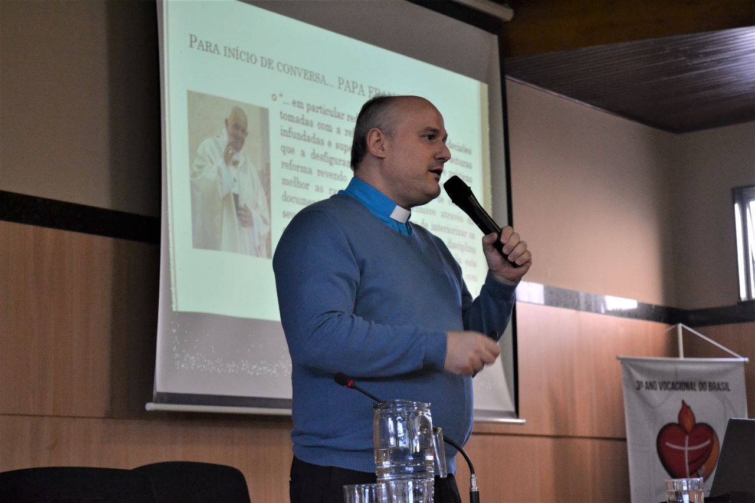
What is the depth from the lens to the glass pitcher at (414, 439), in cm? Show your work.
Edges: (409, 400), (409, 478)
Actual span parallel to the image plane ~ 11.9 cm
Span in the image = 478 - 400 = 78 px
Focal length ~ 1780 px
Distance = focal length * actual span / span in the image = 1780 * 11.9 / 78 = 271.6 cm
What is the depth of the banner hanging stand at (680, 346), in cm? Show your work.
Edges: (675, 324), (747, 361)
Actual span parallel to the image plane ~ 35.0 cm
Span in the image = sqrt((747 - 675)**2 + (361 - 324)**2) = 81 px
Distance = focal length * actual span / span in the image = 1780 * 35.0 / 81 = 769.1 cm
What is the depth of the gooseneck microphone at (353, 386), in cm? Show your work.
Edges: (334, 376), (384, 401)
Actual span parallel to the image plane ~ 9.1 cm
Span in the image = sqrt((384 - 334)**2 + (401 - 376)**2) = 56 px
Distance = focal length * actual span / span in the image = 1780 * 9.1 / 56 = 289.2 cm
